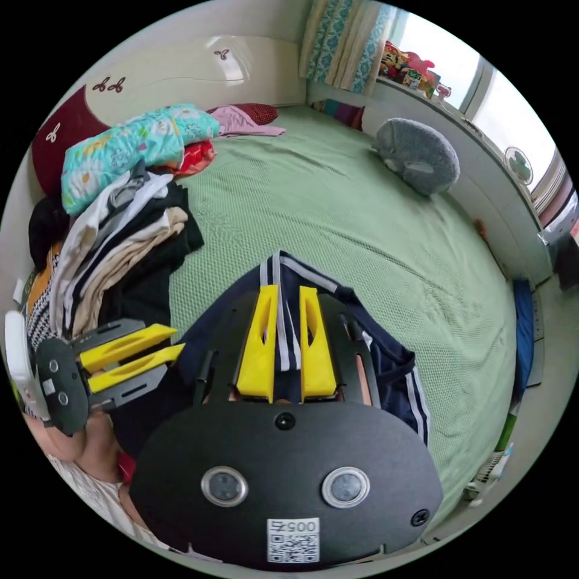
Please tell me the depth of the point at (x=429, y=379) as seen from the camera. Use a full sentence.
Seen from the camera, the point at (x=429, y=379) lies at a depth of 27.0 cm.
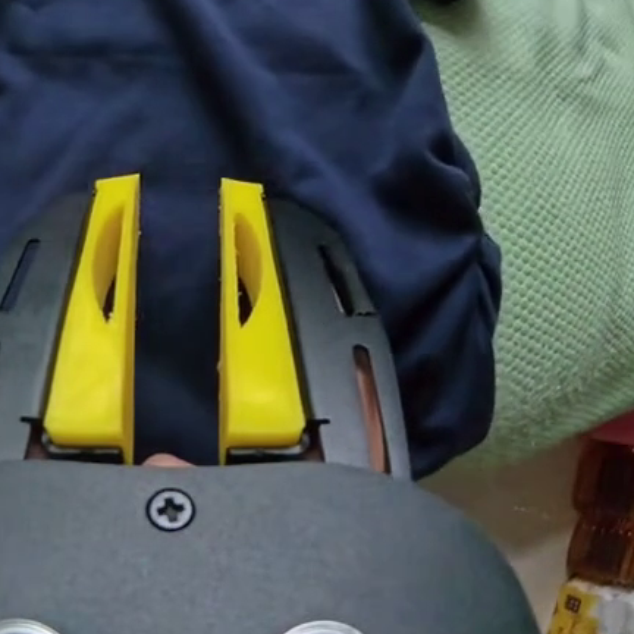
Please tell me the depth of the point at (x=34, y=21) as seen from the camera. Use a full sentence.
Seen from the camera, the point at (x=34, y=21) lies at a depth of 17.0 cm.
